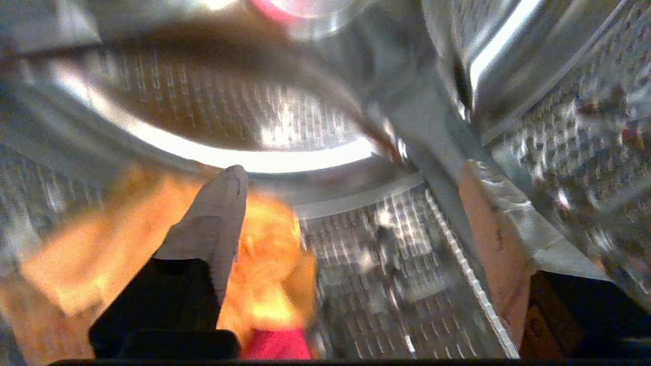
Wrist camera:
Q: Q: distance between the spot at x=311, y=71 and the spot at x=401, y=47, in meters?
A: 0.102 m
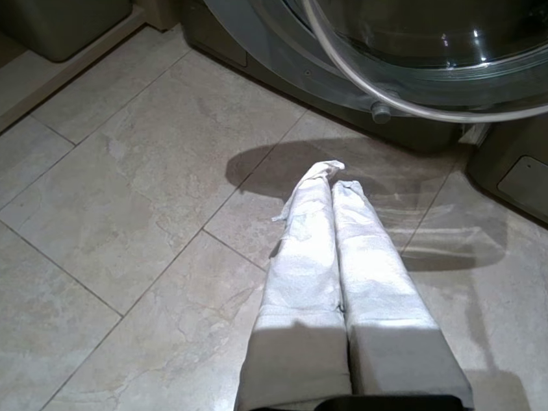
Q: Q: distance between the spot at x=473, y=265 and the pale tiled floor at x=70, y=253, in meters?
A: 0.741 m
